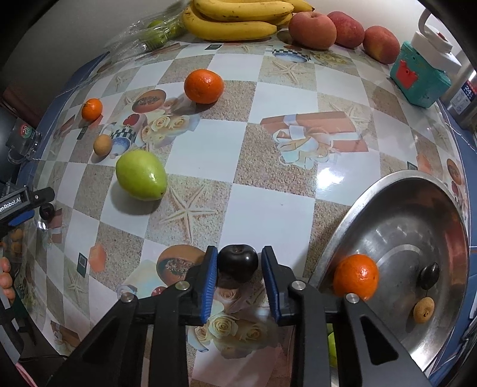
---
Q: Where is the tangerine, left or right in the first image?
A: right
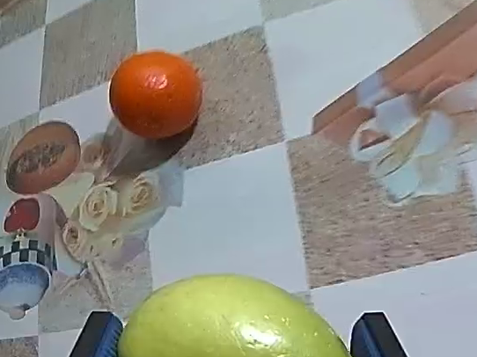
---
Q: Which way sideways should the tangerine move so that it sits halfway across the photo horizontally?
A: right
